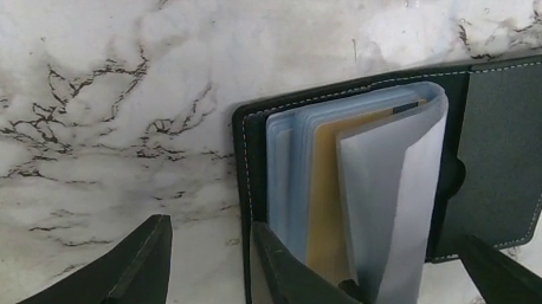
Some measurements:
1. how far till the fingertips are even with the card holder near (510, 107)
Something like 67 mm.
2. Give the lateral move that would center the gripper on the card holder.
Around 129 mm right.
